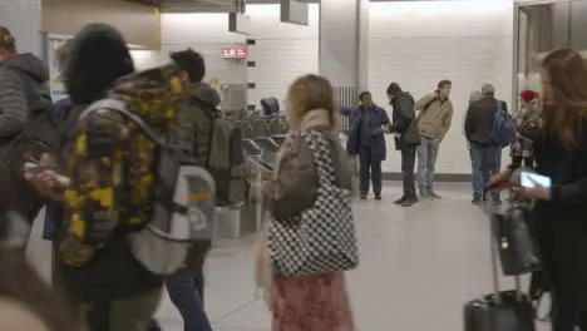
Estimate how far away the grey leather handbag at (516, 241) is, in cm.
381.1
